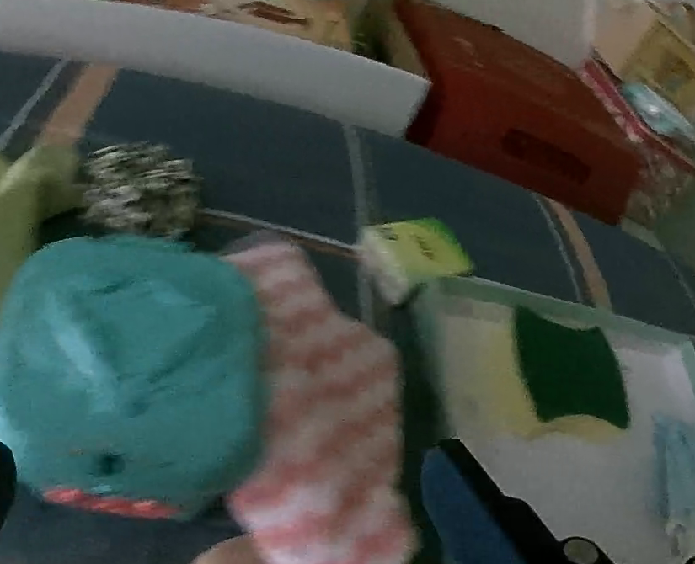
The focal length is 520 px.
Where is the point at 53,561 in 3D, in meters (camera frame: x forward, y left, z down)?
(0.149, 0.103, 0.106)

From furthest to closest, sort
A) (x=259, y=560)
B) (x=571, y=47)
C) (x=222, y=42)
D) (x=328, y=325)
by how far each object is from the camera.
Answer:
(x=571, y=47) > (x=222, y=42) > (x=328, y=325) > (x=259, y=560)

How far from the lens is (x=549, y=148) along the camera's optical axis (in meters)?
0.569

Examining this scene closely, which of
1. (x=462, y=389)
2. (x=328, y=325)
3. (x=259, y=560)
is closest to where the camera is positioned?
(x=259, y=560)

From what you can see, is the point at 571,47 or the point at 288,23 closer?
the point at 288,23

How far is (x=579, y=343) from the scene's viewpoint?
0.991ft

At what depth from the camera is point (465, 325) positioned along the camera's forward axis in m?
0.307

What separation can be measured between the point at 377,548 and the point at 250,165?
254 mm

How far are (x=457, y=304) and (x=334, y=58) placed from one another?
0.243m

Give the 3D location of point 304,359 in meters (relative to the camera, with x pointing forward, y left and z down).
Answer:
(0.215, 0.018, 0.033)

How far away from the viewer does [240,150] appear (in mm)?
335

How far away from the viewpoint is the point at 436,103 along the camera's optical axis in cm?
51.9

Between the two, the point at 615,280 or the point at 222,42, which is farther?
the point at 615,280

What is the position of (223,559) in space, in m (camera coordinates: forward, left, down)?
(0.160, 0.039, 0.098)

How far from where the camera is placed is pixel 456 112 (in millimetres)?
516

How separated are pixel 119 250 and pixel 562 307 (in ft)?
0.891

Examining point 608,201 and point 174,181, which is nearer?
point 174,181

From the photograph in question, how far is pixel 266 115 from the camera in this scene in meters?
0.377

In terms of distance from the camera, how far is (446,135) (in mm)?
527

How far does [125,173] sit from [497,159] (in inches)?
16.91

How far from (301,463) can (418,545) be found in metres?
0.111

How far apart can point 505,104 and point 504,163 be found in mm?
67

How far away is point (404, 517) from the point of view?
15.3 cm
